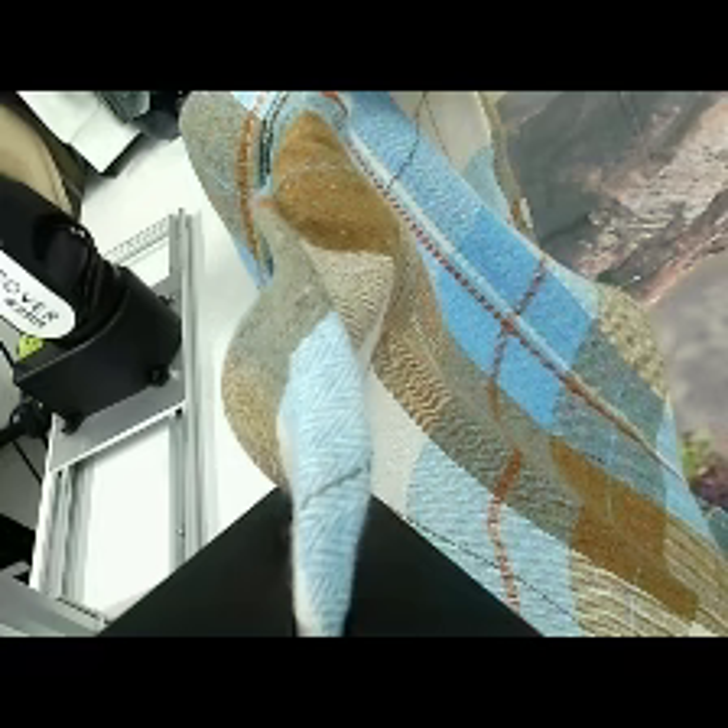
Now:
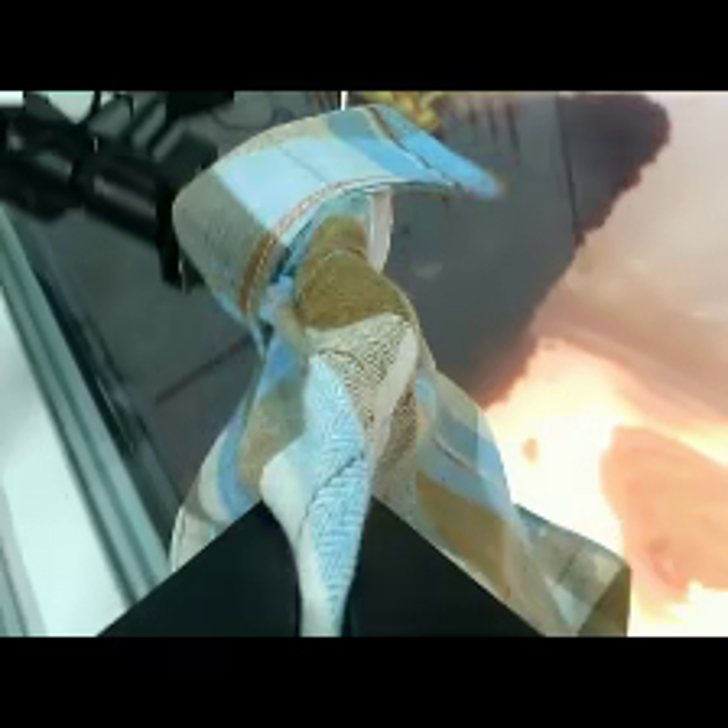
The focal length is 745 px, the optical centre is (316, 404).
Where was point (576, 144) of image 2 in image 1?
out of view
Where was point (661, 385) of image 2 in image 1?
out of view
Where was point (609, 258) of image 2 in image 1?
out of view
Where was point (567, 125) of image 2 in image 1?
out of view
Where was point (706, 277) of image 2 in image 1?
out of view
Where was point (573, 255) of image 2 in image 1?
out of view
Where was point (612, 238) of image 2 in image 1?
out of view
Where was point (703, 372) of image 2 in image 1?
out of view
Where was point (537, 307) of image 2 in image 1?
out of view
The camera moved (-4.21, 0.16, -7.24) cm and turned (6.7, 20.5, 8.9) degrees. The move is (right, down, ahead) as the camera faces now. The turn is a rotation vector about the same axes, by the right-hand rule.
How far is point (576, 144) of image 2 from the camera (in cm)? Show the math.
Same point in image 1: out of view, so can't triangulate
Estimated depth ≈ 66.9 cm
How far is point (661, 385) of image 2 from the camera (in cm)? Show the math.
Same point in image 1: out of view, so can't triangulate
Estimated depth ≈ 50.7 cm
